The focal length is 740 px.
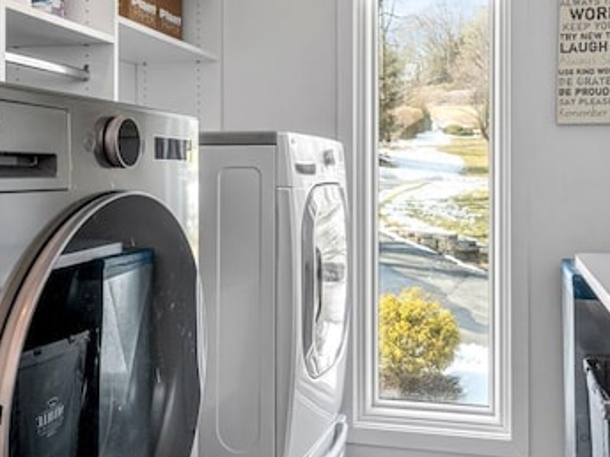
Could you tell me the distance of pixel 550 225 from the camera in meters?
2.59

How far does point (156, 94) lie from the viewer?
9.58ft

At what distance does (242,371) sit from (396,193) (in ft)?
3.72

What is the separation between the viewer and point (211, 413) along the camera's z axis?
1972mm

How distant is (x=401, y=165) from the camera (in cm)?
281

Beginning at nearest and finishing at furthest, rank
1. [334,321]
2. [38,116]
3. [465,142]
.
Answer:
[38,116] < [334,321] < [465,142]

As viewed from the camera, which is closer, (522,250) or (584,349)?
(584,349)

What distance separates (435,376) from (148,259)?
1.78 meters

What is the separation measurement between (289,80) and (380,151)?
44 cm

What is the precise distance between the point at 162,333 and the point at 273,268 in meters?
0.57

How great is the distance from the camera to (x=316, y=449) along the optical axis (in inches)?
86.2

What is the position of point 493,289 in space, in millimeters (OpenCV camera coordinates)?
(693, 222, 2729)

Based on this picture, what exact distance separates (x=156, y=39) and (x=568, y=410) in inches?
69.9

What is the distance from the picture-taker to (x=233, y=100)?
2.89m

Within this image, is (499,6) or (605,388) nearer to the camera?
(605,388)

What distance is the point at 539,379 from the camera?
8.67 ft

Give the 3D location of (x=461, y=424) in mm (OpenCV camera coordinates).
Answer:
(572, 709, 2751)

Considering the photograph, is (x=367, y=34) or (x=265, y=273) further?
(x=367, y=34)

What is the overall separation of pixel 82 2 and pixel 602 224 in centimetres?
184

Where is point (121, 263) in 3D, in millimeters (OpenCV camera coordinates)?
(-304, 56, 1243)

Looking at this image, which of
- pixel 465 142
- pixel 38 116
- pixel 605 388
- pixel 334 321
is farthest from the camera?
pixel 465 142

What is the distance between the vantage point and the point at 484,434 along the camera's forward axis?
270 cm

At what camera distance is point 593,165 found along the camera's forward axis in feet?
8.34
